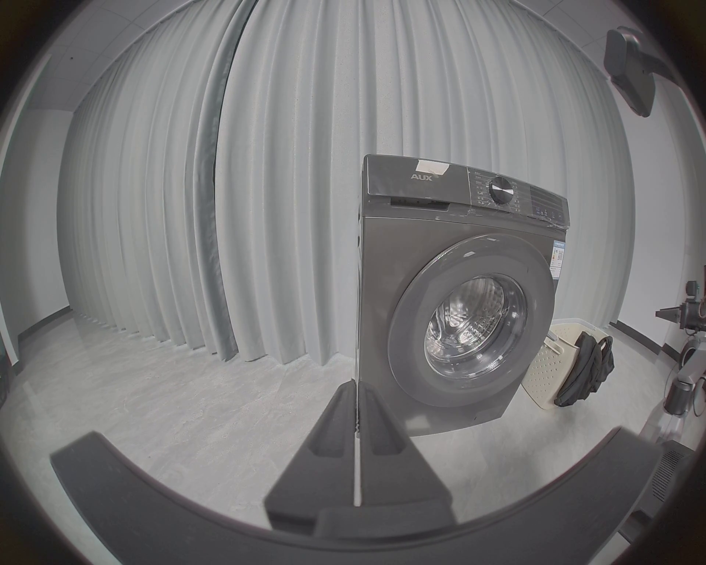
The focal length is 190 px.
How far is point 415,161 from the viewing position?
0.327 metres

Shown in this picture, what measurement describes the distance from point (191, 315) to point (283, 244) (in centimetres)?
74.5

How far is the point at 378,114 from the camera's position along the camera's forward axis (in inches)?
27.49

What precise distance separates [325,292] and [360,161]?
599mm

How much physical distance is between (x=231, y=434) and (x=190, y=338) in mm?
718

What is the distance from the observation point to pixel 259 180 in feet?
2.342

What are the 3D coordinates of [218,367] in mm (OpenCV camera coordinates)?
(-735, 471, 869)

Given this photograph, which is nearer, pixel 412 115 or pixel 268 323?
pixel 412 115

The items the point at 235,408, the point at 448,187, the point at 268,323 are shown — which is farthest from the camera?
the point at 268,323

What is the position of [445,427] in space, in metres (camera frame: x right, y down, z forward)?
(0.335, 0.525, 0.541)

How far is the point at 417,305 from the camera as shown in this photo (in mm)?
377

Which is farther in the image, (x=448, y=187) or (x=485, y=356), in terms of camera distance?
(x=485, y=356)

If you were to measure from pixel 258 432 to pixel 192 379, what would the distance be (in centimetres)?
51.5

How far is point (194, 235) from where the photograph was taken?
753mm

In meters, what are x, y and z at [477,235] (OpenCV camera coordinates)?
(0.265, -0.099, 0.353)

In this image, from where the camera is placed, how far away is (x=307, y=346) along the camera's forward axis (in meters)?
0.985

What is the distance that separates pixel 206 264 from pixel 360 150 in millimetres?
867

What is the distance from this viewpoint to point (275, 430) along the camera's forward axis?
577 mm

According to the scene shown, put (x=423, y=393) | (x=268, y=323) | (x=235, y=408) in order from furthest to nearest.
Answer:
(x=268, y=323) > (x=235, y=408) > (x=423, y=393)

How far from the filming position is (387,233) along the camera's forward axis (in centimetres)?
36.7

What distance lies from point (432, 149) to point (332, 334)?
1.040 m

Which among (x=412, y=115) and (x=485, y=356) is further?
(x=412, y=115)

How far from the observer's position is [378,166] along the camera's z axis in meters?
0.330
